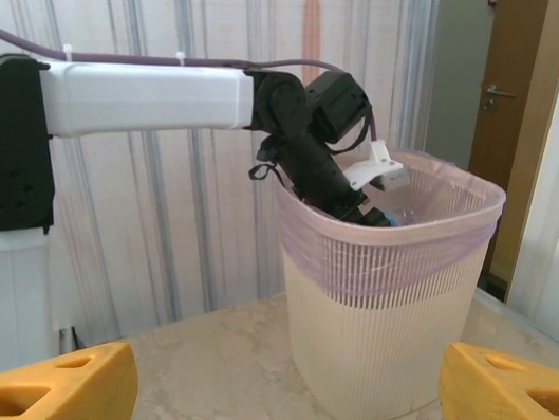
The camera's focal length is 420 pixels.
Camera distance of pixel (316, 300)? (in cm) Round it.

48

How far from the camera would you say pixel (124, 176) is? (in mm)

691

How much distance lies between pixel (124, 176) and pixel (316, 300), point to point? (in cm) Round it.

40

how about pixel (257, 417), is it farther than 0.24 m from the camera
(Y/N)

Y

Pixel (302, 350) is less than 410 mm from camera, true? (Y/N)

N

